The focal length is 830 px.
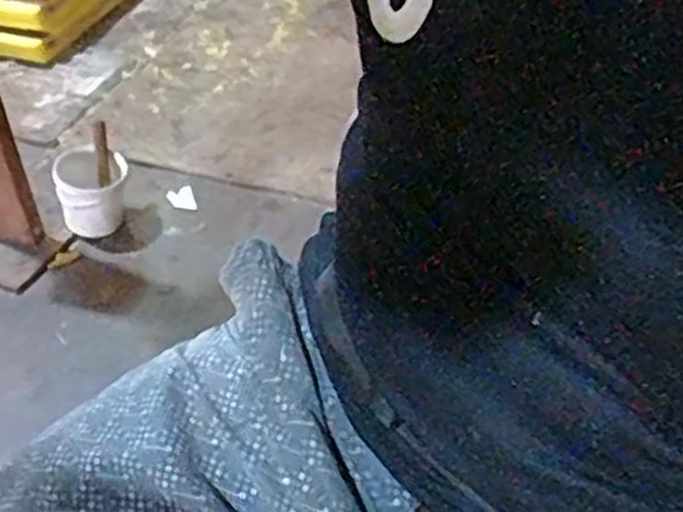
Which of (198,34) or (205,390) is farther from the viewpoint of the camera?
(198,34)

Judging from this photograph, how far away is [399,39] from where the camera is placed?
27.3 centimetres

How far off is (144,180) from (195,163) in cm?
9.8

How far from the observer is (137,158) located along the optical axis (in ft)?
4.920

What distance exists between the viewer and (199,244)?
4.386 feet

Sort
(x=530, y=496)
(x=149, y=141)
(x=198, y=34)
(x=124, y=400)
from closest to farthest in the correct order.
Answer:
(x=530, y=496)
(x=124, y=400)
(x=149, y=141)
(x=198, y=34)

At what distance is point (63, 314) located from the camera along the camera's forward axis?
1.227 m

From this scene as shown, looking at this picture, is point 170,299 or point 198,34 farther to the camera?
point 198,34

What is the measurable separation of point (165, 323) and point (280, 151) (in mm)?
414

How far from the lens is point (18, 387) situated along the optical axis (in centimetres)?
113.0

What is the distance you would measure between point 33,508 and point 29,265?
958 millimetres

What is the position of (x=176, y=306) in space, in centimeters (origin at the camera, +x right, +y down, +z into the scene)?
(-25.4, 7.7, 125.6)

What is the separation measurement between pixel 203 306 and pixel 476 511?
949 millimetres

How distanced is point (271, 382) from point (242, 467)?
54 mm

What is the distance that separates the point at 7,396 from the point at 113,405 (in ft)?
2.495

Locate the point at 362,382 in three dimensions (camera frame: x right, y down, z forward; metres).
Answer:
(0.010, 0.061, 0.393)

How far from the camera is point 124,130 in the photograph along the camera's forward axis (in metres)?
1.548

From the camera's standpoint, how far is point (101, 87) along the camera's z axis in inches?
66.79

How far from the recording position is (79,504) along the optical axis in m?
0.409

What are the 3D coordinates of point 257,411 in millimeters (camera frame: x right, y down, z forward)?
(-43, 80, 421)

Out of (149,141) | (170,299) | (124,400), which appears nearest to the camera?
(124,400)

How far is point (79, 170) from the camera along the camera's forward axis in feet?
4.283

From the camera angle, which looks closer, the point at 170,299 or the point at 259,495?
the point at 259,495
